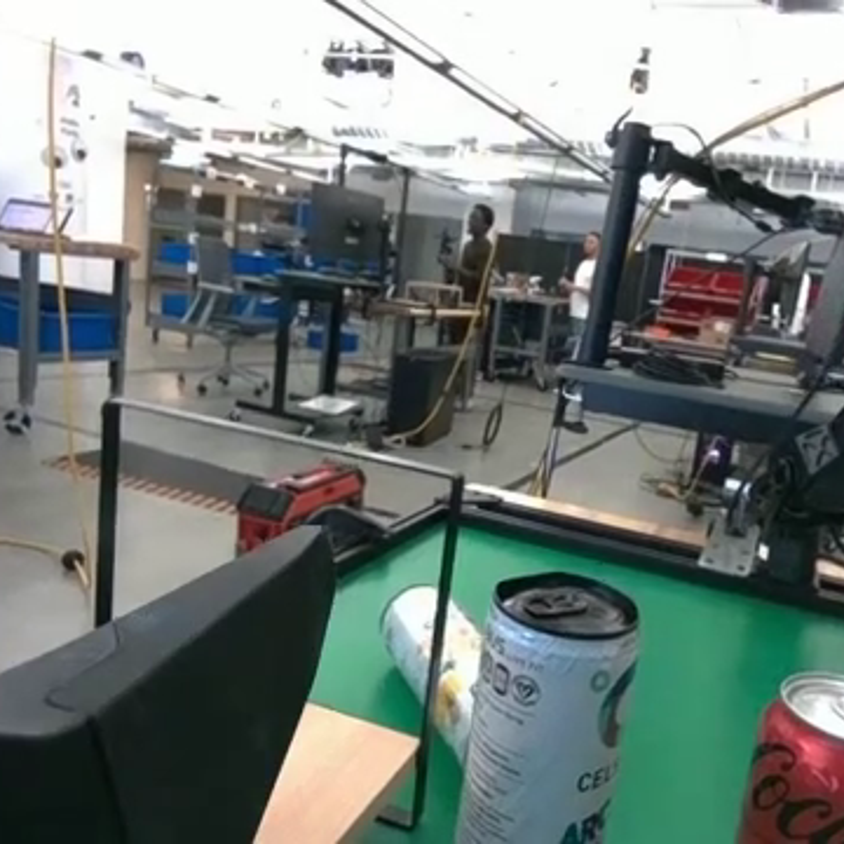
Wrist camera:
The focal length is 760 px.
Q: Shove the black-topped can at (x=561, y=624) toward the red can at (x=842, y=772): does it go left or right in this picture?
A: right
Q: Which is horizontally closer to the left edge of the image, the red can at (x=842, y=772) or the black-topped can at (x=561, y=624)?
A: the black-topped can
